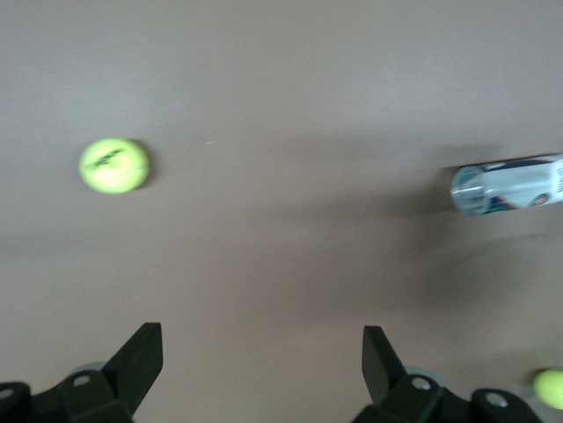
- dist the point at (332, 257) to the tennis can at (508, 185)? Measure in inches. Round it. Say it as you would aloud.
- Eleven inches
- dist the point at (40, 86) to the point at (534, 101)? Measure in inches. Round it. Say it as you would aloud.
- Twenty-eight inches
- dist the point at (301, 400) to the point at (264, 345)? Measure in inches. Round it. Say it as you would aloud.
- Five inches
- dist the point at (23, 81) to the point at (208, 330)? Measure in inches. Round it. Say it as you would aloud.
- Seventeen inches
